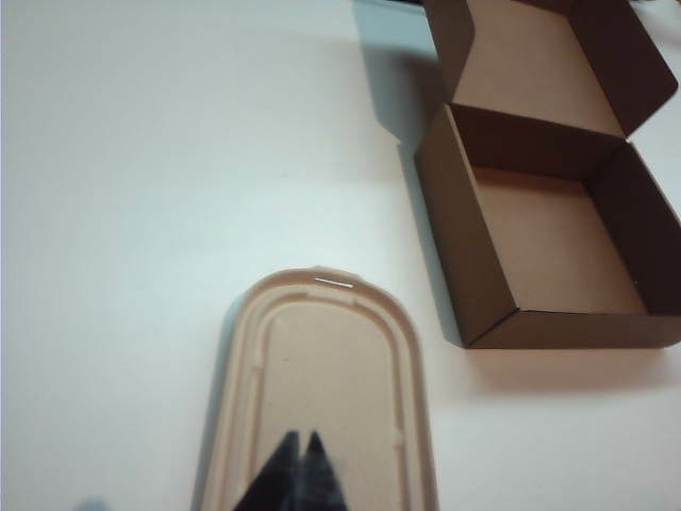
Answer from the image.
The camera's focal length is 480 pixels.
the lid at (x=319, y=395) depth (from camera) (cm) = 28.7
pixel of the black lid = Black lid not found
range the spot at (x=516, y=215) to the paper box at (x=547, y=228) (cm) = 3.2
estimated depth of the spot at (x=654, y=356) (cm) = 40.4
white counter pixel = (x=138, y=160)
